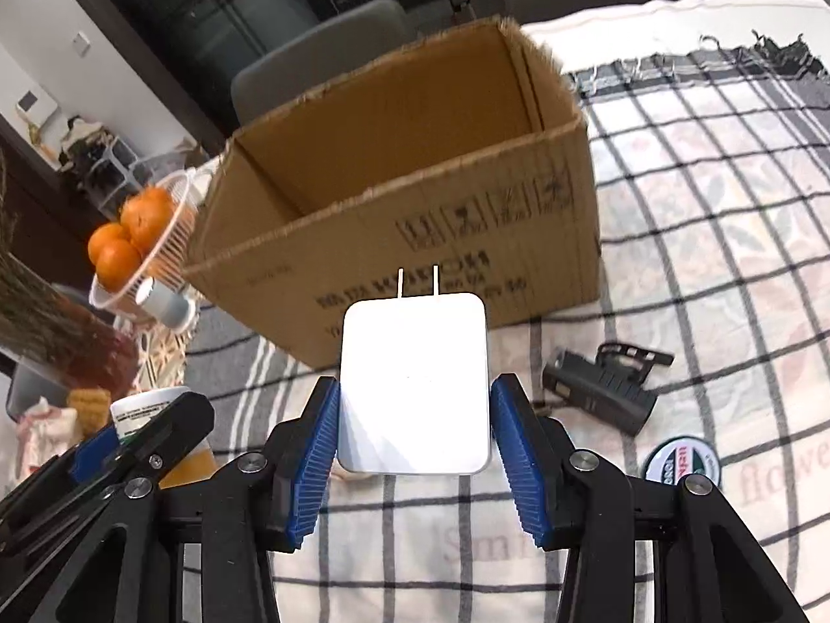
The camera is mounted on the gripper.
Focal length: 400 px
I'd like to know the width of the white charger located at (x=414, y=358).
4.3 centimetres
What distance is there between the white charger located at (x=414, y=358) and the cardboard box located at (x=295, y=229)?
9.6 centimetres
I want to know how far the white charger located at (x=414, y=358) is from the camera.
11.4 centimetres
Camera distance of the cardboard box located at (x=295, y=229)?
17.7 centimetres
